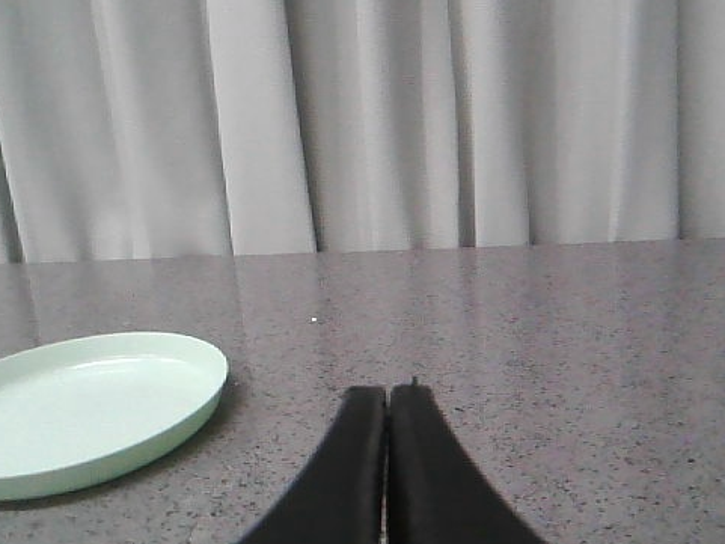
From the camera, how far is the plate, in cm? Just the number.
46.7
